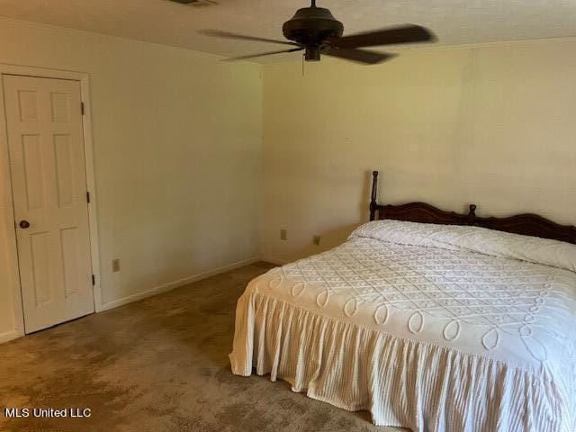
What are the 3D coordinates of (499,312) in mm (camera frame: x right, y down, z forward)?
(1158, 529, 2459)

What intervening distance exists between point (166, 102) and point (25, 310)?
2.22 meters

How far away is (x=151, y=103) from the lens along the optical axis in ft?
14.0

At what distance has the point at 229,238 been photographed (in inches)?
208

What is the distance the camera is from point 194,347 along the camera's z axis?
11.1ft

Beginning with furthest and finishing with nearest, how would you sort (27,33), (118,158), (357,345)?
(118,158), (27,33), (357,345)

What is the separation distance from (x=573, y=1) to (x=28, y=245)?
160 inches

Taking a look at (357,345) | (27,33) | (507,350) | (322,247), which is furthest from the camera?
(322,247)

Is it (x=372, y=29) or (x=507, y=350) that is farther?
(x=372, y=29)

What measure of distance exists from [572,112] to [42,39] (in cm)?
416

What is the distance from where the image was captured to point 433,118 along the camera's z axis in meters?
4.21

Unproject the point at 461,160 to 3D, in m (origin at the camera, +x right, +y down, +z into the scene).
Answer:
(1.59, -0.51, 4.12)

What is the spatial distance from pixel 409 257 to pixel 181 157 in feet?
8.15

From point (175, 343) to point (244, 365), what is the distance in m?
0.76

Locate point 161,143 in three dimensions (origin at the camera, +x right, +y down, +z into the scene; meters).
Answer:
(-1.24, -0.71, 4.40)

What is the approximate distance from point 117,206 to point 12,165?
95cm

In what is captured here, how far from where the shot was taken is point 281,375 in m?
2.95

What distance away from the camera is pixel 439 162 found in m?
4.23

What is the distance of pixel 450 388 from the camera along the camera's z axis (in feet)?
7.45

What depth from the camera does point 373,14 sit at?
2.97 meters

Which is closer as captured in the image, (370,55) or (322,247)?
(370,55)

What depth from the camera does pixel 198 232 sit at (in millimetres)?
4891

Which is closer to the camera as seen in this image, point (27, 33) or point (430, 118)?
point (27, 33)
